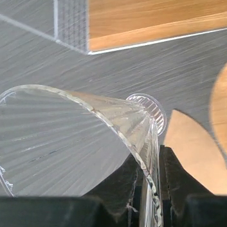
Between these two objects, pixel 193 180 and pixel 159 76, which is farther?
pixel 159 76

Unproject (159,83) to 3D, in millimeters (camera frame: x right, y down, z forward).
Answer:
(70, -46, 417)

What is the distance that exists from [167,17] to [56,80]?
0.758 ft

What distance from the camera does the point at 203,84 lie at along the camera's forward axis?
0.381 metres

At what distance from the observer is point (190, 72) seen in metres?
0.392

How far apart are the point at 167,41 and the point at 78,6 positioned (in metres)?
0.187

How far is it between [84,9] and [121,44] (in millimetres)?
110

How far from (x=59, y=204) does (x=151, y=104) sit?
389mm

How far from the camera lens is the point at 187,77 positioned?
15.50 inches

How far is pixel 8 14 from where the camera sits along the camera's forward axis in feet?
1.962

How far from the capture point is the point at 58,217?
0.033 metres

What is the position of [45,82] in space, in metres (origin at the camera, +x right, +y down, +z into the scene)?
(-0.121, -0.057, 0.538)

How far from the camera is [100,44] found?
461 millimetres

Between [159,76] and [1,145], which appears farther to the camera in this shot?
[159,76]

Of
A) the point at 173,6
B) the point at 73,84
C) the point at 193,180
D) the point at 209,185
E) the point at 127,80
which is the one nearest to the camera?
the point at 193,180

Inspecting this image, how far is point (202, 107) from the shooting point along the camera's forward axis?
0.381 metres

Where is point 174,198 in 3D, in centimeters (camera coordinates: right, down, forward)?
(1.7, 2.3, 7.4)

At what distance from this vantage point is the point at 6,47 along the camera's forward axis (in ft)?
1.955

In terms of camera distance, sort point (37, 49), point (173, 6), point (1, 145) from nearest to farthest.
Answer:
point (1, 145), point (173, 6), point (37, 49)

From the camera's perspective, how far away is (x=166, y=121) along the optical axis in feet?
1.336

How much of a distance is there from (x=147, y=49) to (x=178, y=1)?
8.4 cm

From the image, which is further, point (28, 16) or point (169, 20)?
point (28, 16)

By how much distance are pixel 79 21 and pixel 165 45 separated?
171mm
